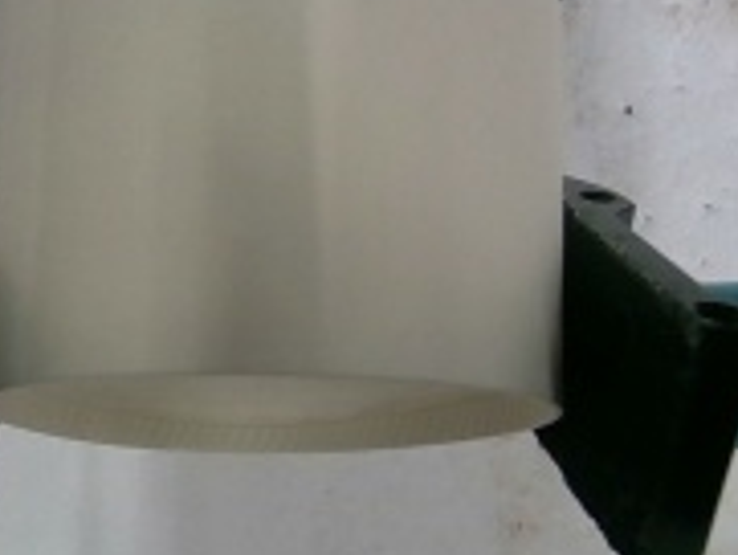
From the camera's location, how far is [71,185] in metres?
0.065

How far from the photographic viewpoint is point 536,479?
205mm

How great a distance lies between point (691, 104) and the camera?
22.5 cm

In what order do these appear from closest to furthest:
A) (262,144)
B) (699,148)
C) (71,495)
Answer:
(262,144), (71,495), (699,148)

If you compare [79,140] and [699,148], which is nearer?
[79,140]

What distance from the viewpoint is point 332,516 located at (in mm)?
192

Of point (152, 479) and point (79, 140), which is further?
point (152, 479)

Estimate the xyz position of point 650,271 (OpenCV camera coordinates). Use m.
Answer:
(0.023, 0.000, 0.082)

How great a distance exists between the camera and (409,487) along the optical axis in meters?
0.197

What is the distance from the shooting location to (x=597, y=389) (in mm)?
88

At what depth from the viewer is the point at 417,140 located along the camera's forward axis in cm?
6.8

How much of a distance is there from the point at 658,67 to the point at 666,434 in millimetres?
163

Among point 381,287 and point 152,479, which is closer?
point 381,287

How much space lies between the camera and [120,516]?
180mm

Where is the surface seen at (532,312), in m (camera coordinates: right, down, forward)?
(0.013, 0.003, 0.077)

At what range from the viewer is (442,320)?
0.067 metres

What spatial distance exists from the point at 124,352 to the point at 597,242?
4.6 centimetres

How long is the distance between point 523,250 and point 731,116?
171 millimetres

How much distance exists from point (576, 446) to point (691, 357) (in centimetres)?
2.3

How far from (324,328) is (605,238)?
0.036 m

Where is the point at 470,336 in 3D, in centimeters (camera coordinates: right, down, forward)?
(0.7, 0.4, 6.9)

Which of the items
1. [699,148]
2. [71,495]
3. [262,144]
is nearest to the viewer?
[262,144]
